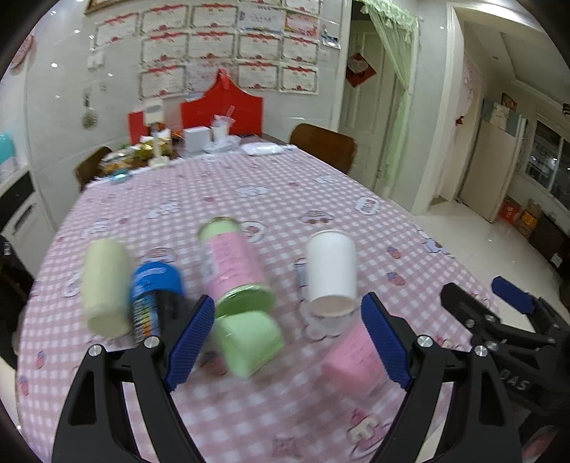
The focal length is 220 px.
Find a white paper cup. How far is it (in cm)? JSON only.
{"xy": [331, 249], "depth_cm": 25.0}
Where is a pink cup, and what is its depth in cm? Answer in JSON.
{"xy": [353, 365], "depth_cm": 15.0}
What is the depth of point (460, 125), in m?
1.924
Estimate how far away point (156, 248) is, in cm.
31.7
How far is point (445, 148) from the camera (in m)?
1.648
